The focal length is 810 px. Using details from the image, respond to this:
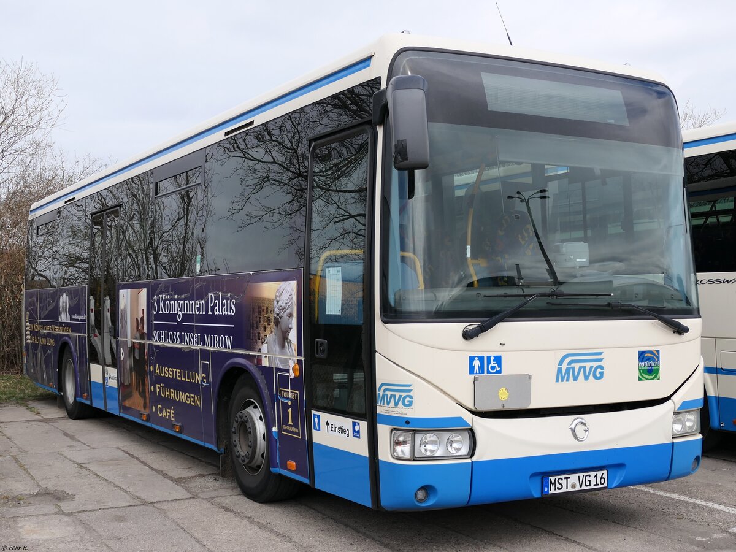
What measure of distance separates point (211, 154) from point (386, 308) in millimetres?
3398

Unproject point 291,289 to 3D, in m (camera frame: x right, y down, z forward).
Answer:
(-0.56, 0.10, 5.96)

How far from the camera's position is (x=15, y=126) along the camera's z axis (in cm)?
2238

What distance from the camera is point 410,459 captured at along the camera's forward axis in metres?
4.74

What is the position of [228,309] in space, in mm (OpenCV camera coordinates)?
(-1192, 286, 6949)

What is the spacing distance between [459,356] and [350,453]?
1.00 metres

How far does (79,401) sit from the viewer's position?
1164 centimetres

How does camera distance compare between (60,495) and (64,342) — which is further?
(64,342)

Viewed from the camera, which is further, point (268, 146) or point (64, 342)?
point (64, 342)

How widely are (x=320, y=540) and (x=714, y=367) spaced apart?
4.54 meters

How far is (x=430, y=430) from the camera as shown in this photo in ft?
15.5

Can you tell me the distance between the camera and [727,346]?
7852 mm

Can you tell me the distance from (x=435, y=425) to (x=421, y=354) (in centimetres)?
42

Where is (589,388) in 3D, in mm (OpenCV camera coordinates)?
(1392, 707, 5105)

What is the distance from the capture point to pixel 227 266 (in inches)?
278

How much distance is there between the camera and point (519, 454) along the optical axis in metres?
4.87

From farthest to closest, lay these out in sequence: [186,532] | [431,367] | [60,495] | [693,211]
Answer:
1. [693,211]
2. [60,495]
3. [186,532]
4. [431,367]

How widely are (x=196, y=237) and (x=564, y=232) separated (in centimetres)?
383

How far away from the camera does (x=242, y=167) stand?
694 cm

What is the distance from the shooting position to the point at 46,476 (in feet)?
25.6

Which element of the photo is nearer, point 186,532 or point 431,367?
point 431,367

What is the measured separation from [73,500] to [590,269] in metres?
4.61

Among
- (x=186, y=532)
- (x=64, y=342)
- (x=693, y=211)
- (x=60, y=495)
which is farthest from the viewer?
(x=64, y=342)
